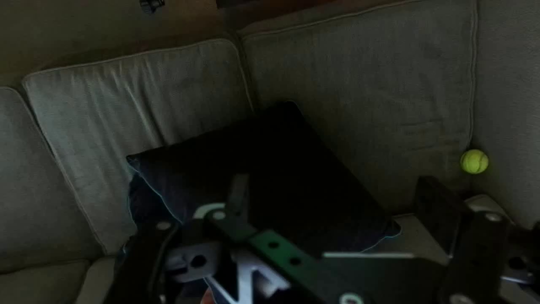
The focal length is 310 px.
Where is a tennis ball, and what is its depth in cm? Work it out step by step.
Location: (474, 161)
Opposite edges: (474, 149), (474, 174)
Size in pixels = 174 - 149 = 25 px
Physical size ≈ 6.5 cm
Distance = focal length · physical size / size in pixels = 310 · 6.5 / 25 = 80.6 cm
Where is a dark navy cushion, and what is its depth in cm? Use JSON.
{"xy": [270, 169], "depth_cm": 63.3}
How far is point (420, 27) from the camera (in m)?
0.715
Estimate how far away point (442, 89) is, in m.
0.759
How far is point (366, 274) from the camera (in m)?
0.088
